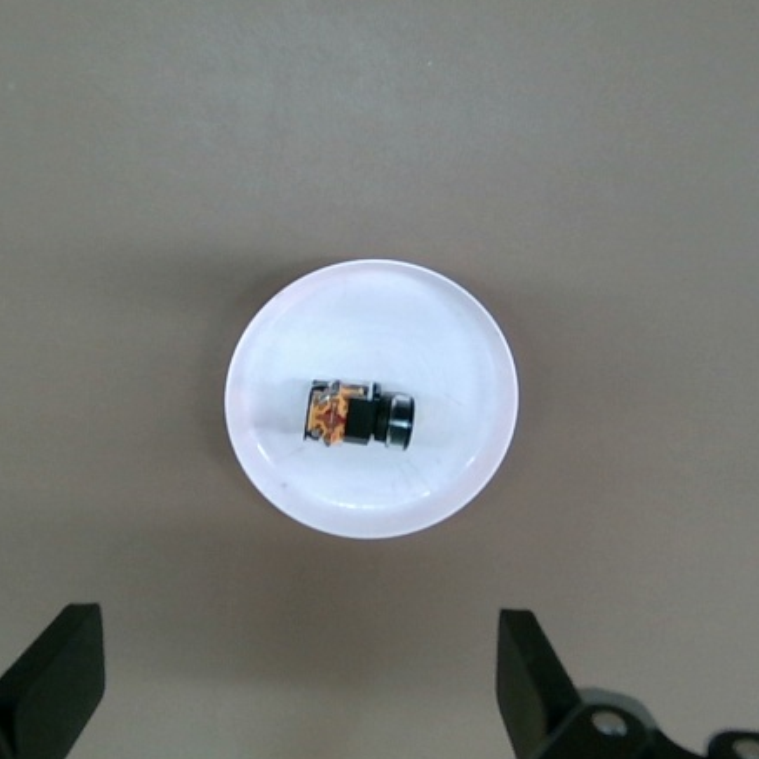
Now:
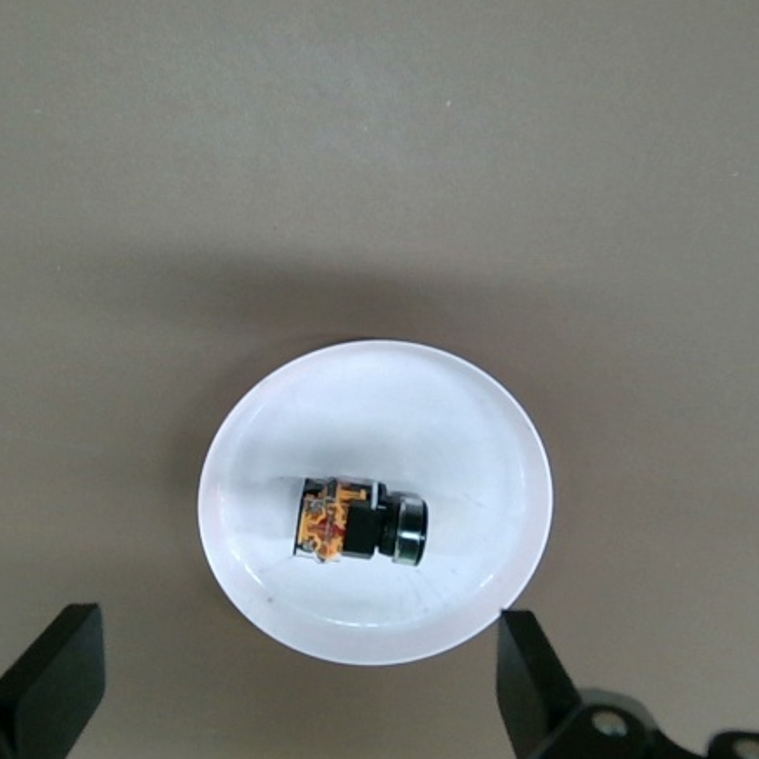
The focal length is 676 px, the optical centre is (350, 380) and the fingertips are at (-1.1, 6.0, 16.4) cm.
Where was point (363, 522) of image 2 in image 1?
[361, 412]
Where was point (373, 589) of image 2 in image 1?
[369, 476]
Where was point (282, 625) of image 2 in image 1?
[295, 506]
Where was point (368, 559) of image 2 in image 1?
[365, 445]
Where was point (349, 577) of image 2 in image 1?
[349, 464]
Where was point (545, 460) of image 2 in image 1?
[512, 364]
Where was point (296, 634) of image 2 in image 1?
[307, 513]
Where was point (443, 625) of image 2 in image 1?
[428, 506]
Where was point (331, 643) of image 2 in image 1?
[336, 521]
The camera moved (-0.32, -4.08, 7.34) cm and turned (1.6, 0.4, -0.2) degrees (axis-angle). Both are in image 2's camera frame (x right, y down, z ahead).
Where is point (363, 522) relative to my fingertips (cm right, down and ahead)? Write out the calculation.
Match in image 1: (361, 412)
Lens distortion: small
With the camera's turn undone = (361, 412) rotated by (-1.6, -0.4, 0.2) degrees = (356, 431)
Disparity in y = 431 - 522 = -91 px
Pixels from centre = 431 - 380 = 51 px
Depth = (focal length × move down - pixels from centre × move ahead) / disparity = (676 × (-4.08) - 51 × 7.34) / (-91) = (-2758.08 - 374.34) / (-91) = -3132.42 / (-91) = 34.4 cm
Right of the camera = (x - centre x) × depth / focal length = (363 - 350) × 34.4 / 676 = 0.7 cm
Down from the camera = (y - centre y) × depth / focal length = (522 - 380) × 34.4 / 676 = 7.2 cm
From the fingertips = (right, down, depth) - fingertips = (0.7, 7.2, 34.4) - (-1.1, 6.0, 16.4) = (1.8, 1.2, 18.0) cm
Is that point where the fingertips would close? no
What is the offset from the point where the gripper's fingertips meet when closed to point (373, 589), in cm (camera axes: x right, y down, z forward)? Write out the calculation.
Match in image 1: (369, 476)
Lens distortion: small
With the camera's turn undone = (369, 476) rotated by (-1.6, -0.4, 0.2) degrees = (364, 495)
Disparity in y = 495 - 589 = -94 px
Pixels from centre = 495 - 380 = 115 px
Depth = (focal length × move down - pixels from centre × move ahead) / disparity = (676 × (-4.08) - 115 × 7.34) / (-94) = (-2758.08 - 844.1) / (-94) = -3602.18 / (-94) = 38.3 cm
Right of the camera = (x - centre x) × depth / focal length = (373 - 350) × 38.3 / 676 = 1.3 cm
Down from the camera = (y - centre y) × depth / focal length = (589 - 380) × 38.3 / 676 = 11.8 cm
From the fingertips = (right, down, depth) - fingertips = (1.3, 11.8, 38.3) - (-1.1, 6.0, 16.4) = (2.4, 5.8, 21.9) cm
Is that point where the fingertips would close? no
